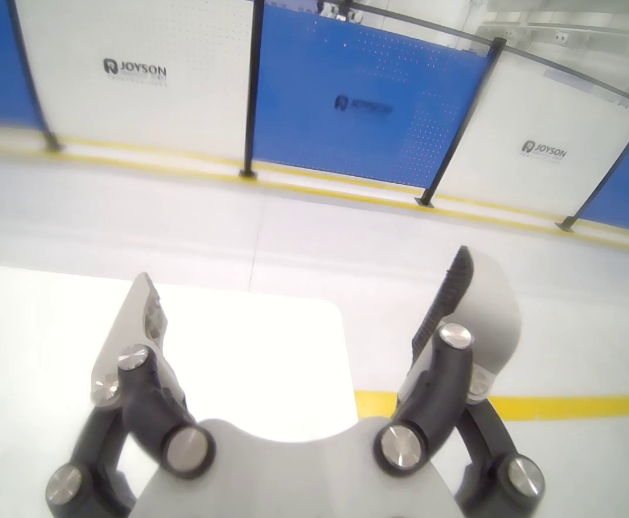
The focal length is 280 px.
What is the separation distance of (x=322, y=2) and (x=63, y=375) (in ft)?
6.787

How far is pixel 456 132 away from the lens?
6.644ft

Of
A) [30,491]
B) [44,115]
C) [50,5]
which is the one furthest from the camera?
[44,115]

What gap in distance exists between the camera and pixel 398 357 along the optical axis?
118.7 cm

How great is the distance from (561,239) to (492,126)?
1.104 meters

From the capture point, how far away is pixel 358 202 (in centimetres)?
204.3

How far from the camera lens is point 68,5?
1.414 m

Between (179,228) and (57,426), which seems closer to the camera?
(57,426)

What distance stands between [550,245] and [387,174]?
4.466 feet

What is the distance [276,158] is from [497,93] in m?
1.571

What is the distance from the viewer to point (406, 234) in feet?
6.170

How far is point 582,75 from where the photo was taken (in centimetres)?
180.5

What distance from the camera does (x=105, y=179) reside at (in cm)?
169.1

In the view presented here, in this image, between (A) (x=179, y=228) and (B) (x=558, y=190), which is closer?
(A) (x=179, y=228)

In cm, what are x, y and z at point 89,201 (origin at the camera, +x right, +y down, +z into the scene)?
(-130.8, -33.5, 153.6)

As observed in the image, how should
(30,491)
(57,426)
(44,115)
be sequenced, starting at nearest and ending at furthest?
(30,491) < (57,426) < (44,115)

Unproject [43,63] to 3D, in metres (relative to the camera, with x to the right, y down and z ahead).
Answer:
(-1.742, -1.264, 1.593)

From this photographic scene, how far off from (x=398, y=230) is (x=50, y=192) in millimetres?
2145

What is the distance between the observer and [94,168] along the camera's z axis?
1.754m

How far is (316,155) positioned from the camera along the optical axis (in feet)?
6.796

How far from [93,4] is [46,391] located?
219.2 centimetres

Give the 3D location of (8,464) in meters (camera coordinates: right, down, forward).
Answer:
(-0.315, 0.213, 0.245)
